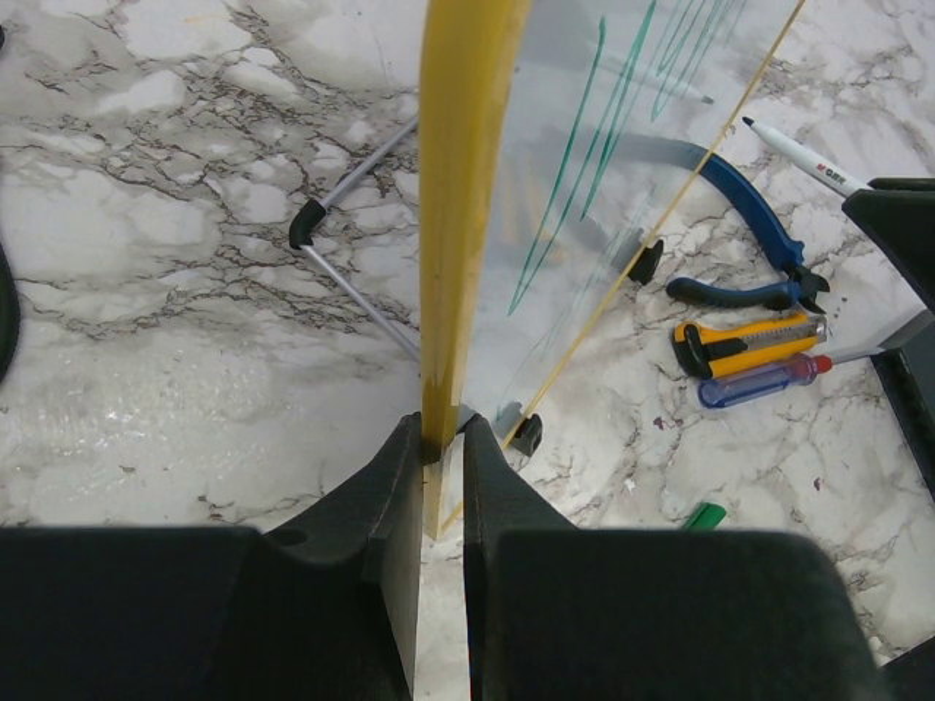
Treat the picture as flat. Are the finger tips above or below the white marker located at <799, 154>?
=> In the picture, the finger tips are below the white marker located at <799, 154>.
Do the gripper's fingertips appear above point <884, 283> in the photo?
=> No.
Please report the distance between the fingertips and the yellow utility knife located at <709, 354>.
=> My estimate: 272 mm.
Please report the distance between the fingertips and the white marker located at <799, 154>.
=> My estimate: 255 mm.
